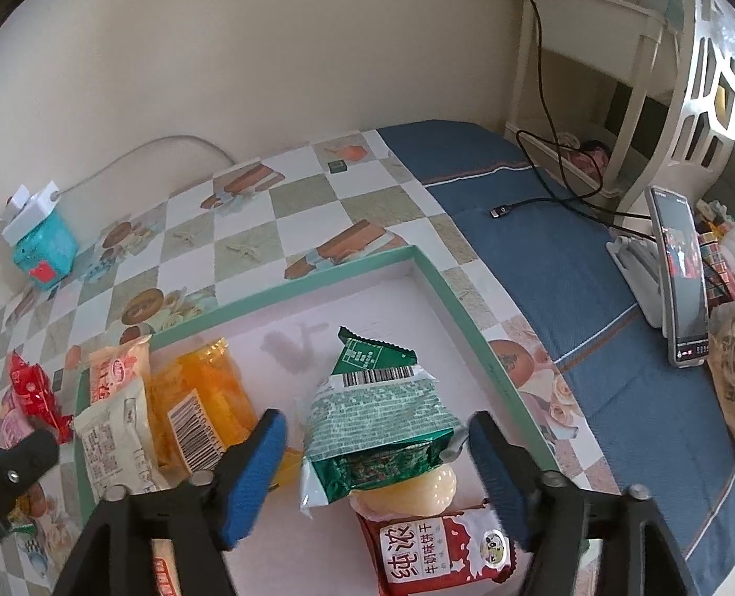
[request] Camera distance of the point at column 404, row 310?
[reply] ~9.1 inches
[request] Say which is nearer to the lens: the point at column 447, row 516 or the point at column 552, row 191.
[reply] the point at column 447, row 516
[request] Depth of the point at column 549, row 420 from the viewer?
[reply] ~6.9 inches
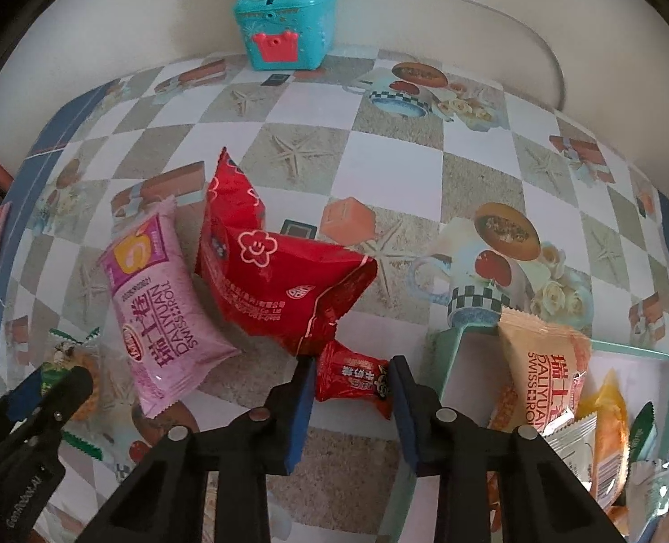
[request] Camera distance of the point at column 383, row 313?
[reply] ~5.4 inches
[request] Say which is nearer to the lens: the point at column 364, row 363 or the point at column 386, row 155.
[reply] the point at column 364, row 363
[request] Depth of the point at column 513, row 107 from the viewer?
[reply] ~7.7 inches
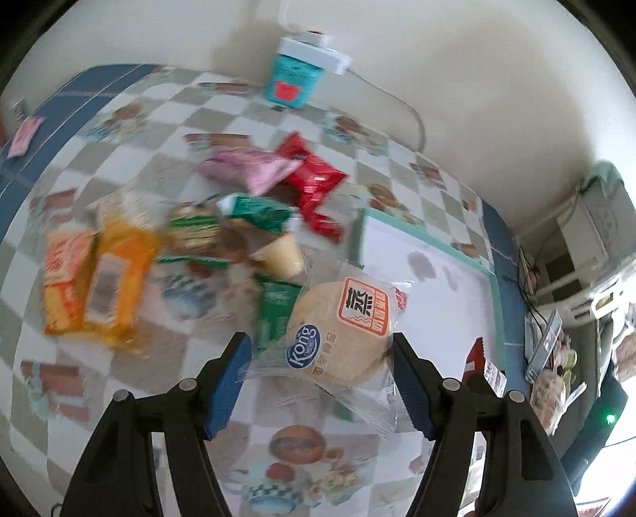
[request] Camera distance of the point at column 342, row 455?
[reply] ~7.4 inches
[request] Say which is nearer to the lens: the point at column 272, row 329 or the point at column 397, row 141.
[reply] the point at column 272, row 329
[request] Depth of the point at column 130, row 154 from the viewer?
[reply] ~8.4 inches
